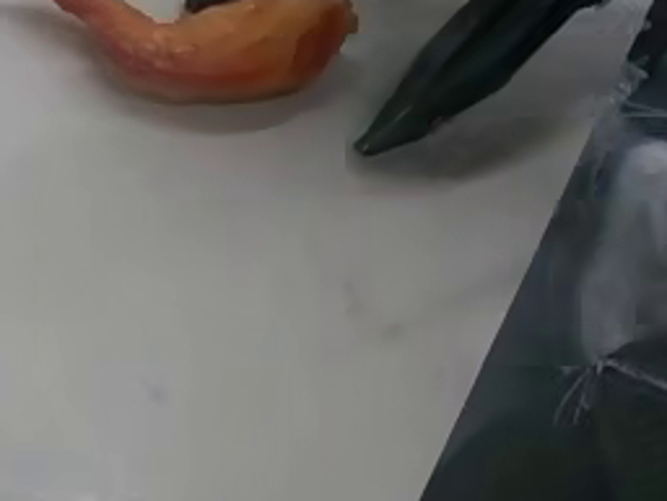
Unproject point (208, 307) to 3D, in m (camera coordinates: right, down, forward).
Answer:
(-0.027, 0.013, 0.223)

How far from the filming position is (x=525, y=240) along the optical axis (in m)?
0.269

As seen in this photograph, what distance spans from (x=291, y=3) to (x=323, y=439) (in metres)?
0.132

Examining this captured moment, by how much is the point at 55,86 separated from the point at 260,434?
0.114 m

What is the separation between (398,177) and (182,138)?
0.056 m

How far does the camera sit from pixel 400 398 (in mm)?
220

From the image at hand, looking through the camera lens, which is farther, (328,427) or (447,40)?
(447,40)

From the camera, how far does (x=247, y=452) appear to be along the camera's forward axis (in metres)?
0.200

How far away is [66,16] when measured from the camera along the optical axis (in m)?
0.282

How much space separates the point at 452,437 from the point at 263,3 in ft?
0.425

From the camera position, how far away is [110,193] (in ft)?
0.788

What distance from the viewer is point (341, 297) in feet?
0.771

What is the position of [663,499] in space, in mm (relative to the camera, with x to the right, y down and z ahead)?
(28, 21, 91)

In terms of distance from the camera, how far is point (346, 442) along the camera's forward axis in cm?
20.8

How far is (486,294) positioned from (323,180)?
0.160ft

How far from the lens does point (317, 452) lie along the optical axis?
0.204 metres

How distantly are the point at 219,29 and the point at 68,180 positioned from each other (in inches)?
2.44

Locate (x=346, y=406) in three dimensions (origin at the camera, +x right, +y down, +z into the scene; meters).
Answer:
(0.002, 0.033, 0.214)

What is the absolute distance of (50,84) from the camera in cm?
26.2
